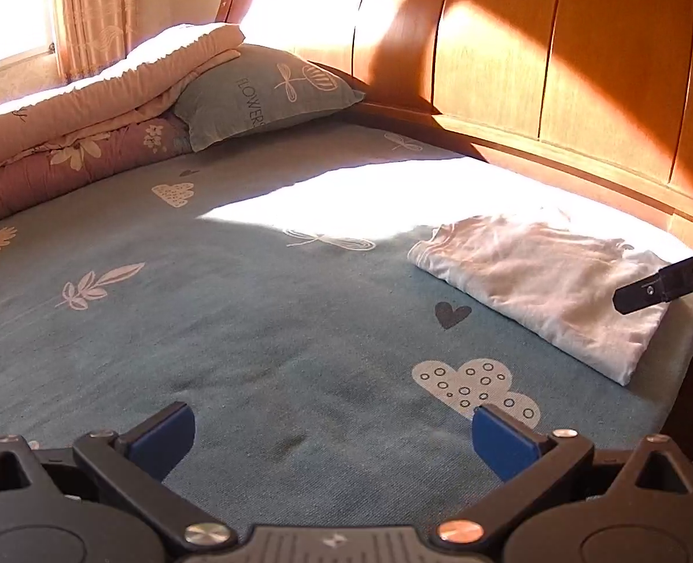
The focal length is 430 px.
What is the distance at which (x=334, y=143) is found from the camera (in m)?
0.886

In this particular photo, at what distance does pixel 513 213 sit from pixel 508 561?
21.96 inches

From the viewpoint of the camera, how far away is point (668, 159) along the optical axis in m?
0.551

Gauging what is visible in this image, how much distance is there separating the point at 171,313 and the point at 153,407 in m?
0.124

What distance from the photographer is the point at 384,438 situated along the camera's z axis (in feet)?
0.959

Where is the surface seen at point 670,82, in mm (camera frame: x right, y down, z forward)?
(526, -332, 505)

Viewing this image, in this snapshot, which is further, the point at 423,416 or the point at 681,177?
the point at 681,177

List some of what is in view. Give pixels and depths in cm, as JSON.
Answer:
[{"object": "folded floral quilt", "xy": [21, 147], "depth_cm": 67.3}, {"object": "white garment", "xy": [541, 286], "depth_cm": 41.8}, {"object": "blue patterned bedsheet", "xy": [223, 320], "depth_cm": 40.4}, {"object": "wooden headboard", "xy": [541, 60], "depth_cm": 66.9}, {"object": "blue pillow", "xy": [264, 89], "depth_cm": 86.5}]

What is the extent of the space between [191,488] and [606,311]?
1.323 ft

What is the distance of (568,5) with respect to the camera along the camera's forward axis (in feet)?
1.932

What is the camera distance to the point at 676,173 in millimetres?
547

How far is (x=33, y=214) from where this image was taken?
677 millimetres

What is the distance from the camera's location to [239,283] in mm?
456

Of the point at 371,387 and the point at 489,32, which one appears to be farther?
the point at 489,32

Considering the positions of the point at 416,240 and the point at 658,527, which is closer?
the point at 658,527

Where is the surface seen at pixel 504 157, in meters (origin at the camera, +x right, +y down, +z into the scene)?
(0.308, -0.243, 0.787)

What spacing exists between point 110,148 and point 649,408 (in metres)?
0.980

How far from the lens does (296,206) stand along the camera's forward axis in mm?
623
